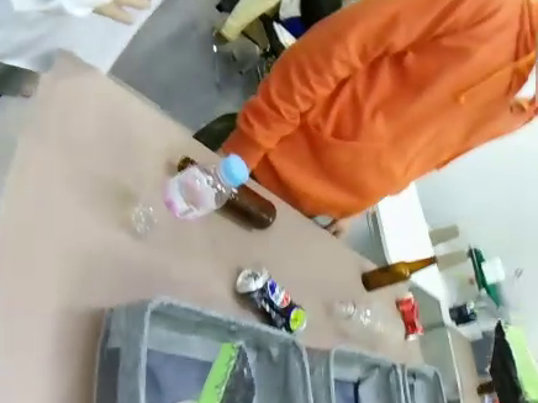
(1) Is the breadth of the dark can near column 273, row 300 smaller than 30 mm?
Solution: No
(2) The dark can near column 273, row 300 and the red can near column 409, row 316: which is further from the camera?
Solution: The red can
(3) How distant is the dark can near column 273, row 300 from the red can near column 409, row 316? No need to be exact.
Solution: About 693 mm
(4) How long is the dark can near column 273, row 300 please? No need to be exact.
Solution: About 135 mm
